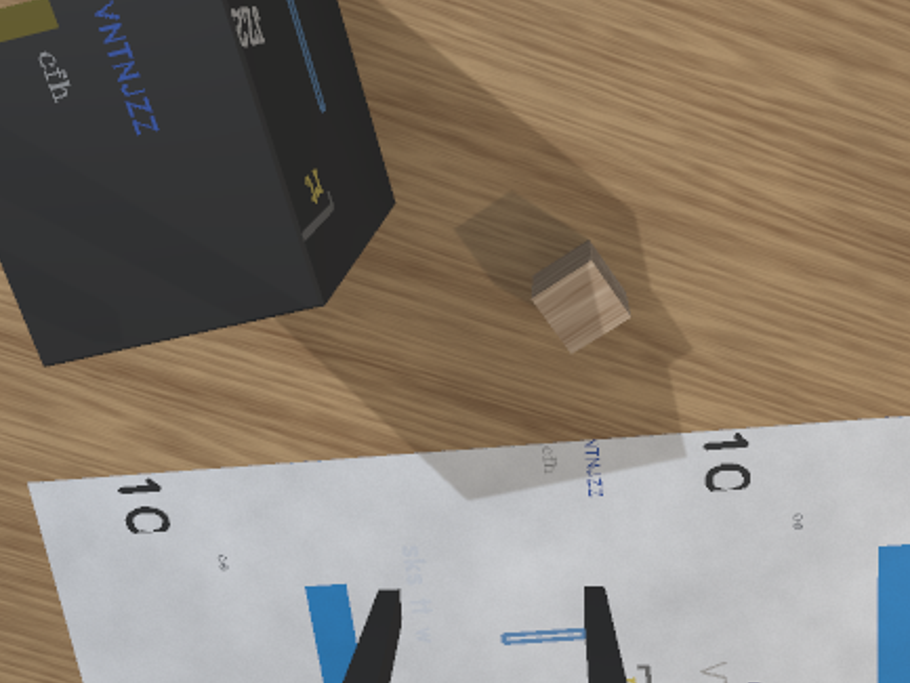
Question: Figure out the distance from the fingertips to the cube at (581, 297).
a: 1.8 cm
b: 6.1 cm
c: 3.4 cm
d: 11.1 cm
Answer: d

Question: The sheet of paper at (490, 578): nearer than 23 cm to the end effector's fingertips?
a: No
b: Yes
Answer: b

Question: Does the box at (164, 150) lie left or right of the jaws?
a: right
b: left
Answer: b

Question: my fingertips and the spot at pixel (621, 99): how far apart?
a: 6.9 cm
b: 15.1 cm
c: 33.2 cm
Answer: b

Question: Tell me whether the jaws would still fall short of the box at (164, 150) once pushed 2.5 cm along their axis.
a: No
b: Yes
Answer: b

